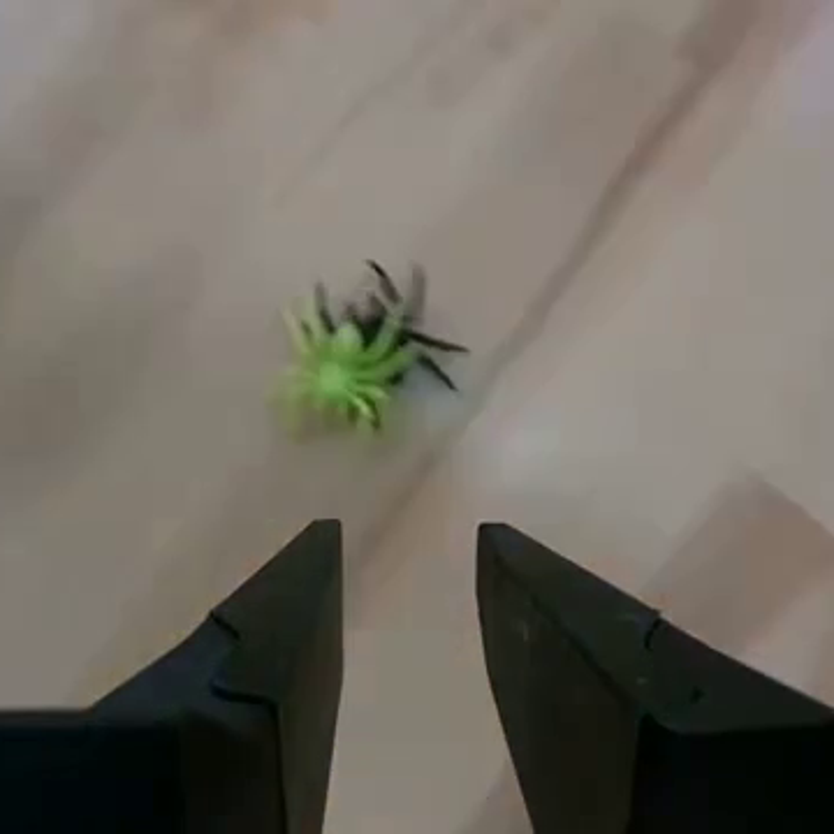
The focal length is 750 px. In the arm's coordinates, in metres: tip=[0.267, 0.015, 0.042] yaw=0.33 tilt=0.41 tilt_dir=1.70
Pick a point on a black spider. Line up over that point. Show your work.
Black spider: pixel (381, 302)
Going straight down, the gripper lands at: (372, 525)
Offset right in the picture ≈ 0.003 m
Offset up in the picture ≈ 0.048 m
Picture right, in the arm's axes = (cos(yaw), sin(yaw)) = (cos(0.33), sin(0.33)) = (0.946, 0.324)
Picture up, in the arm's axes = (-sin(yaw), cos(yaw)) = (-0.324, 0.946)
Move = offset right × picture right + offset up × picture up = 0.003 × (0.946, 0.324) + 0.048 × (-0.324, 0.946) = (-0.013, 0.046) m
Goal = tip + move = (0.267, 0.015) + (-0.013, 0.046) = (0.254, 0.061) m
Distance to move = √((-0.013)² + 0.046²) = 0.048 m
Already lined up (within 0.02 m)? 0.048 ≥ 0.02, so no
